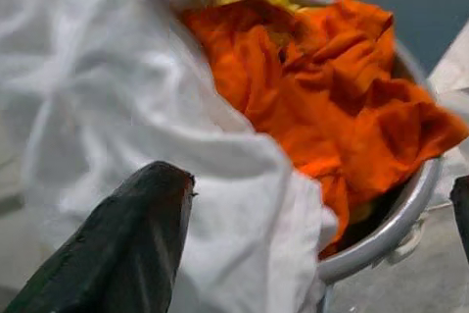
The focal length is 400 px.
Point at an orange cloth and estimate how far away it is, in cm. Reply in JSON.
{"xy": [306, 74], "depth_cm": 31.1}
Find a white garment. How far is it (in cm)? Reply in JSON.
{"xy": [102, 88], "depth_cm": 20.8}
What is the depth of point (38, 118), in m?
0.207
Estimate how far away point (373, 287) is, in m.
0.832
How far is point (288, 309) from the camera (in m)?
0.208
